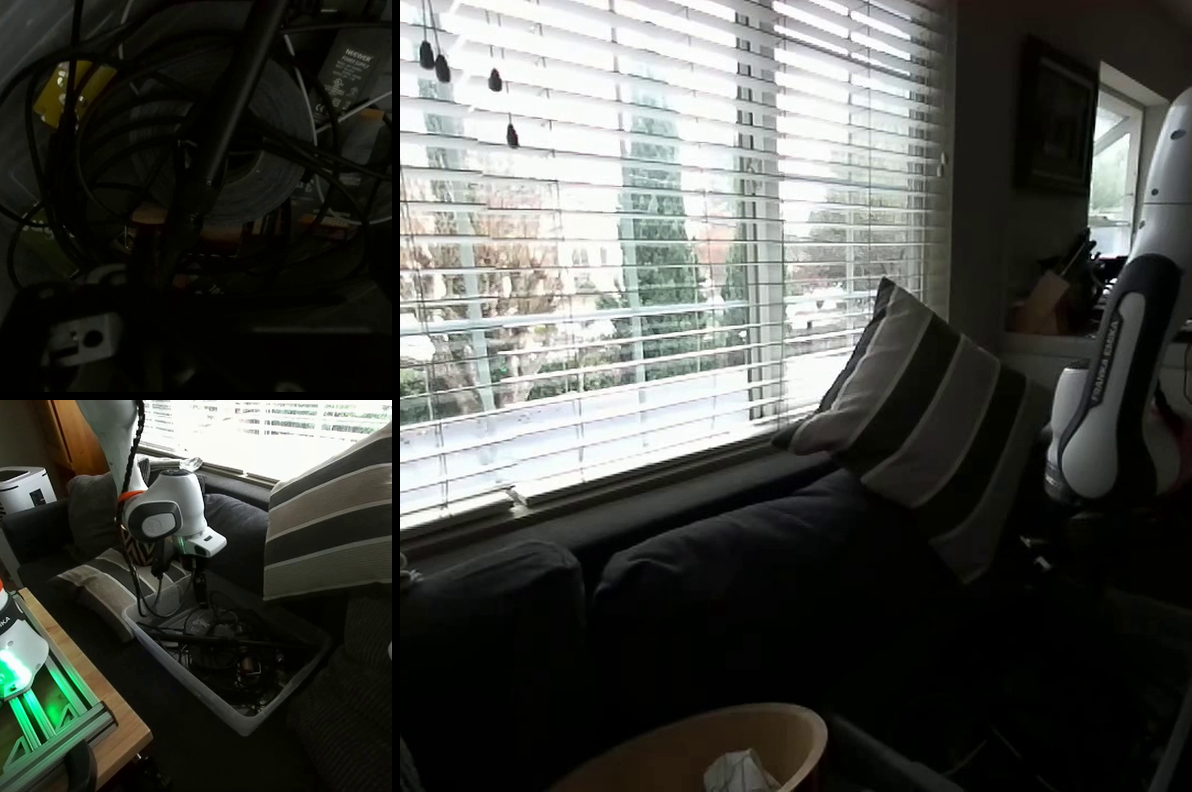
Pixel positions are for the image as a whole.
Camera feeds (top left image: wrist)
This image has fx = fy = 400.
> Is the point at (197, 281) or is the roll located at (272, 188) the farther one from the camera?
the point at (197, 281)
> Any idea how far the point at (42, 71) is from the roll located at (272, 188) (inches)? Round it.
8 in
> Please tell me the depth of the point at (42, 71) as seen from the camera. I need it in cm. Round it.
32 cm
